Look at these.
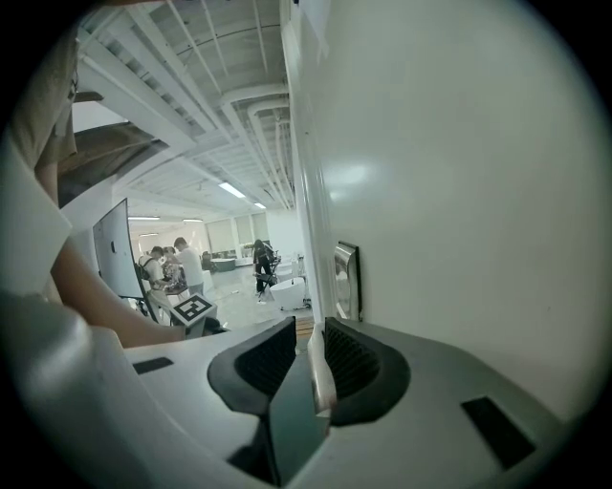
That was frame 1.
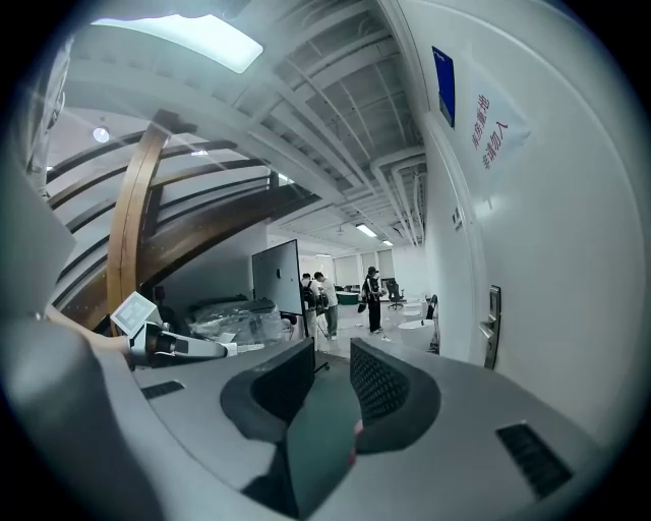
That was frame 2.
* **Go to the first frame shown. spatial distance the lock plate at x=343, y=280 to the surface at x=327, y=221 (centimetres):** 13.3
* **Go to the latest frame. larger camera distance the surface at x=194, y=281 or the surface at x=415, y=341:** surface at x=415, y=341
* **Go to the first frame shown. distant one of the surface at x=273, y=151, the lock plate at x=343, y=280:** surface at x=273, y=151
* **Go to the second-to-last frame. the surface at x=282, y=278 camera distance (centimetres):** 352.6
